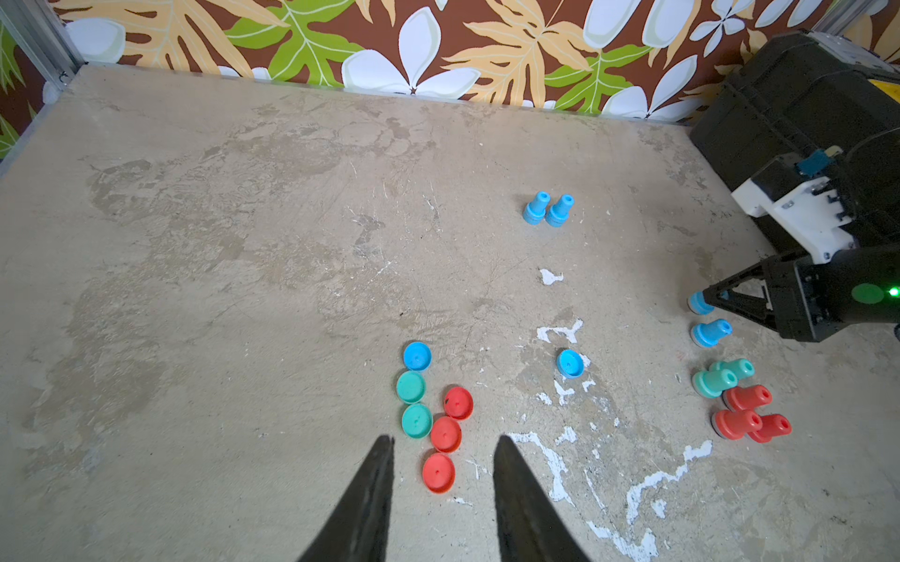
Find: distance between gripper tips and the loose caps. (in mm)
about 190 mm
